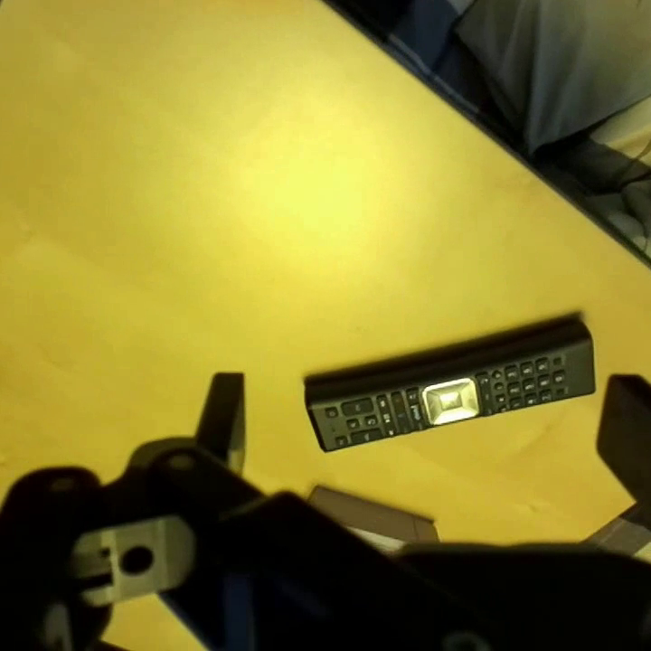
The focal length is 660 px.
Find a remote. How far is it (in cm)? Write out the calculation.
Location: (512, 372)
Edges: (310, 416), (592, 353)
Size in pixels = √((592 - 310)² + (416 - 353)²) = 289 px
True size ≈ 18.2 cm
Depth = focal length × true size / size in pixels = 660 × 18.2 / 289 = 41.6 cm
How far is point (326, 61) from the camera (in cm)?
34.4
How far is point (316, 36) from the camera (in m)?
0.337
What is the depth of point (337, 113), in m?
0.359
